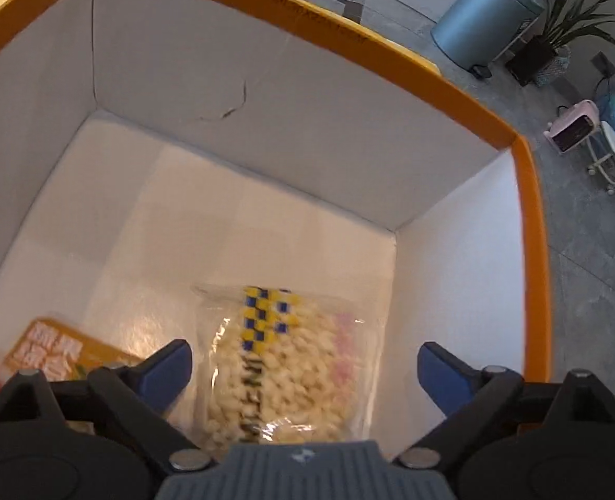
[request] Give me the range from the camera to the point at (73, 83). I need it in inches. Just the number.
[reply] 6.3
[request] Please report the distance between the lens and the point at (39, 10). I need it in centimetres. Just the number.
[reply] 10.0
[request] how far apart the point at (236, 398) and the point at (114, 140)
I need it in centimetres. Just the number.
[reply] 15.3
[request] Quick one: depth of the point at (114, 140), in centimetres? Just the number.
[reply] 19.7
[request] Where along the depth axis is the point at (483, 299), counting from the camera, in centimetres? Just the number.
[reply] 14.8
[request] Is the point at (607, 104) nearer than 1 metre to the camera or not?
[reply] Nope.
